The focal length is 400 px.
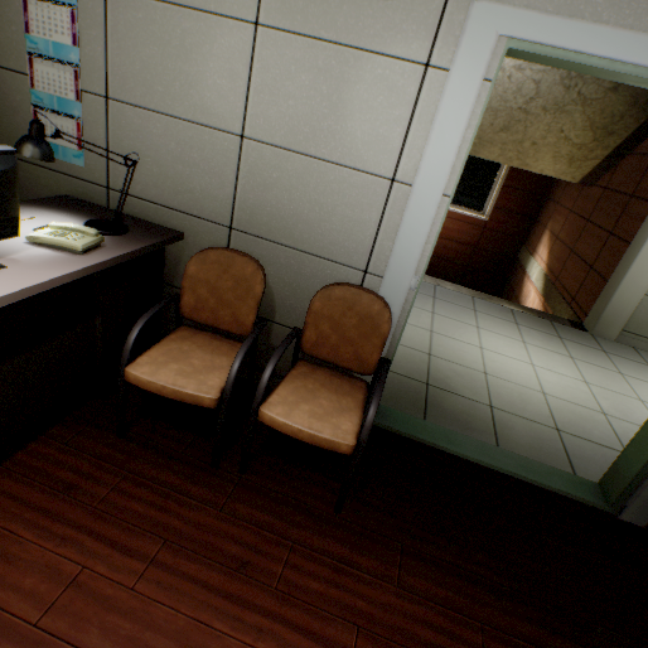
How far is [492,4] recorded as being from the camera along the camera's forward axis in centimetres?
160

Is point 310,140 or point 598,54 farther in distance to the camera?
point 310,140

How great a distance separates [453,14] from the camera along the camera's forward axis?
1.66 m

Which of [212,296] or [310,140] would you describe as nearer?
[310,140]

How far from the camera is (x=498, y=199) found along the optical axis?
923 centimetres

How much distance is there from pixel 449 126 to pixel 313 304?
1.04m

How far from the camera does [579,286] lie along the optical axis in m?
5.84

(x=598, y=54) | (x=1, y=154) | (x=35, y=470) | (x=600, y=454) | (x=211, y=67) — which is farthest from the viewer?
(x=600, y=454)

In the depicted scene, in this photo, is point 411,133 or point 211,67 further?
point 211,67

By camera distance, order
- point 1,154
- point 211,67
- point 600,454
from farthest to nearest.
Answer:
1. point 600,454
2. point 211,67
3. point 1,154

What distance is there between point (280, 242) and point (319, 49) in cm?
93

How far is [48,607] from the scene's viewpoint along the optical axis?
4.53ft

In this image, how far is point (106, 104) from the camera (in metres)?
2.22

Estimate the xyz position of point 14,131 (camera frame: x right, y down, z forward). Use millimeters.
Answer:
(-1879, -1169, 2442)

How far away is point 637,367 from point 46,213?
218 inches

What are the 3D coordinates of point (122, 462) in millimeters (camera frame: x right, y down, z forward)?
(-966, 660, 1938)

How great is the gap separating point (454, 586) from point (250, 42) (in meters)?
2.65

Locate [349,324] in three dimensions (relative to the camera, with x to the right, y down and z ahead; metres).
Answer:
(0.13, 0.00, 2.11)

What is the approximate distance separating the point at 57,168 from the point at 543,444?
12.0 ft

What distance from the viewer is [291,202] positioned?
2.16 m

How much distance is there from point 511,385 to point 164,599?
2989mm

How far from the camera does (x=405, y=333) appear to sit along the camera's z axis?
3.87 metres

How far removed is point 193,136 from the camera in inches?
84.9
